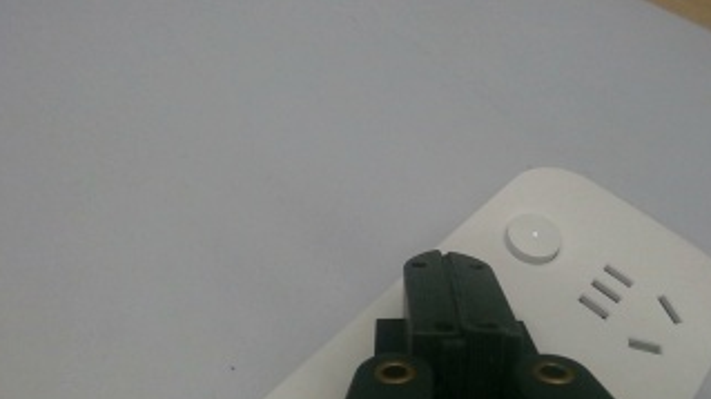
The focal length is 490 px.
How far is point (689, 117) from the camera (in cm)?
22.1
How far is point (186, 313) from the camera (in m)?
0.145
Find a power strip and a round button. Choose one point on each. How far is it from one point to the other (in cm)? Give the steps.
Power strip: at (625, 299), depth: about 12.4 cm
Round button: at (533, 235), depth: about 13.2 cm
Offset across the image: about 2.7 cm
Depth offset = 13.2 - 12.4 = 0.8 cm
Straight-line distance = sqrt(offset across the image^2 + depth offset^2) = sqrt(2.7^2 + 0.8^2) = 2.8 cm
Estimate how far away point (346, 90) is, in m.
0.211
